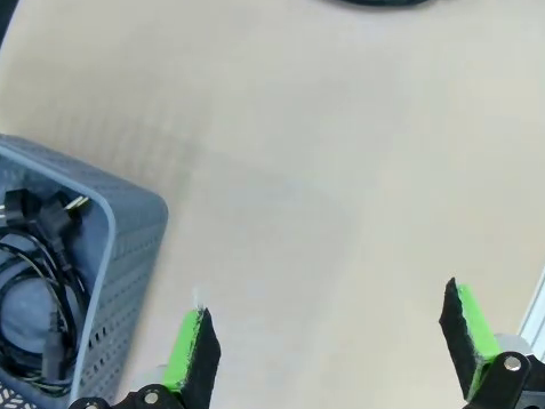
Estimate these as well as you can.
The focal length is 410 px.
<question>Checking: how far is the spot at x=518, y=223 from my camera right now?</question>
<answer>About 13.0 inches</answer>
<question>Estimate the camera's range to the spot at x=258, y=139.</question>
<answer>About 13.6 inches</answer>
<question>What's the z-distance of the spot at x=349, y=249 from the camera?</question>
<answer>About 13.6 inches</answer>
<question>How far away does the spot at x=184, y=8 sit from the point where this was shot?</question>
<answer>About 13.4 inches</answer>
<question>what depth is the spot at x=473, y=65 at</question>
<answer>About 12.7 inches</answer>
